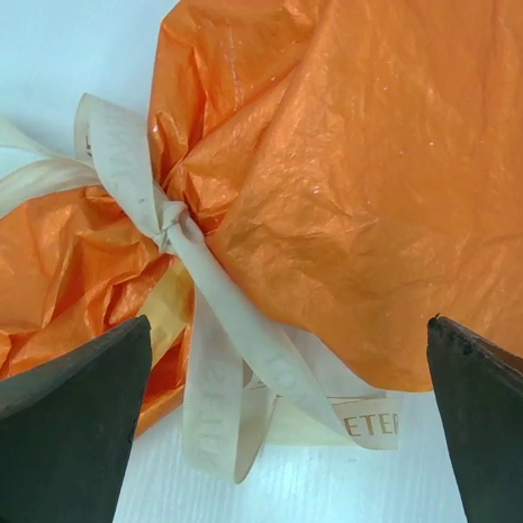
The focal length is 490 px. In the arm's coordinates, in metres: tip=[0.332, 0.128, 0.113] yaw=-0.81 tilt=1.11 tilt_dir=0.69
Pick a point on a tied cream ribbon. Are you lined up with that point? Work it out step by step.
Tied cream ribbon: at (168, 225)
Spot straight below the gripper: (271, 339)
Error right in the picture ≈ -0.043 m
Error up in the picture ≈ 0.045 m
Picture right, in the arm's axes = (cos(yaw), sin(yaw)) = (cos(-0.81), sin(-0.81)) = (0.689, -0.724)
Picture up, in the arm's axes = (-sin(yaw), cos(yaw)) = (0.724, 0.689)
Move = error right × picture right + error up × picture up = -0.043 × (0.689, -0.724) + 0.045 × (0.724, 0.689) = (0.003, 0.062) m
Goal = tip + move = (0.332, 0.128) + (0.003, 0.062) = (0.335, 0.190) m
Length of the move = √(0.003² + 0.062²) = 0.062 m
Lined up (within 0.02 m)? 0.062 ≥ 0.02, so no
